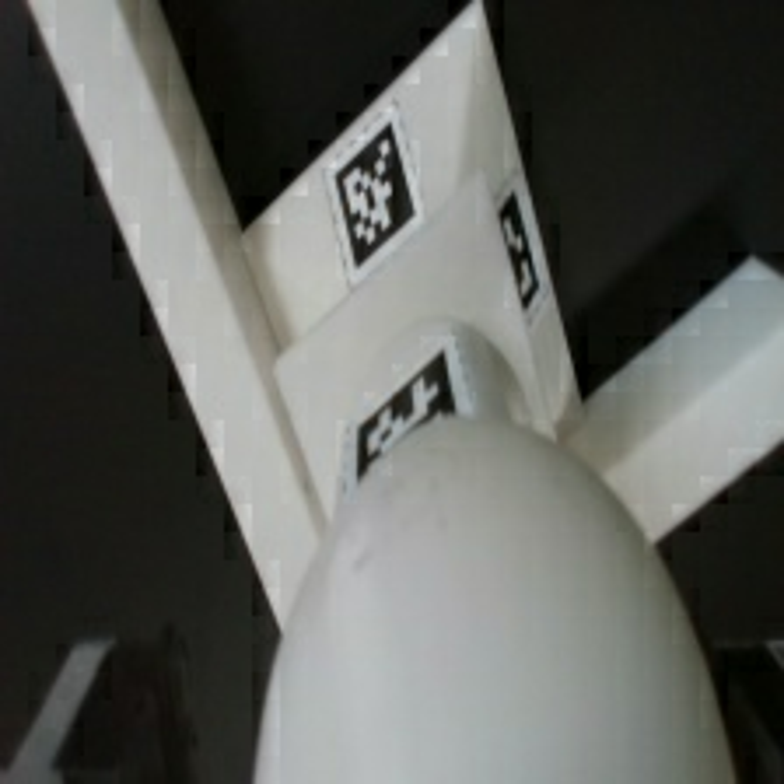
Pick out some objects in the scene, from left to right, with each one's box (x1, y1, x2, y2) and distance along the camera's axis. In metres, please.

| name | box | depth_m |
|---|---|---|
| white rectangular bar | [32, 0, 322, 623] | 0.144 |
| white rectangular bar | [570, 259, 784, 542] | 0.168 |

